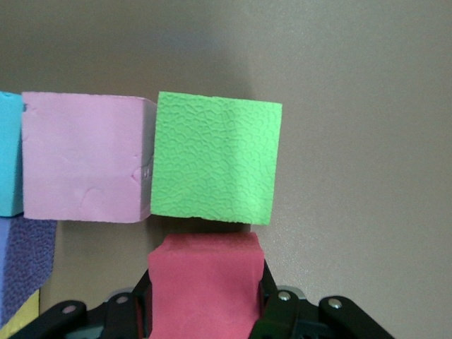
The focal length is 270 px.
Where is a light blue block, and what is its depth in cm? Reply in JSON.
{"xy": [9, 152], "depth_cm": 13.3}
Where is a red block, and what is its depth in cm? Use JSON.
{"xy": [204, 282], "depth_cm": 13.4}
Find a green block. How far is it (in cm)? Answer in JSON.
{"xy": [215, 159], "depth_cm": 13.6}
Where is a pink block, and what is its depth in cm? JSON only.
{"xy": [85, 159], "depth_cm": 13.4}
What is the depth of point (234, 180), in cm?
13.7
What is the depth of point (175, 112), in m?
0.13
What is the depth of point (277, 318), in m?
0.10
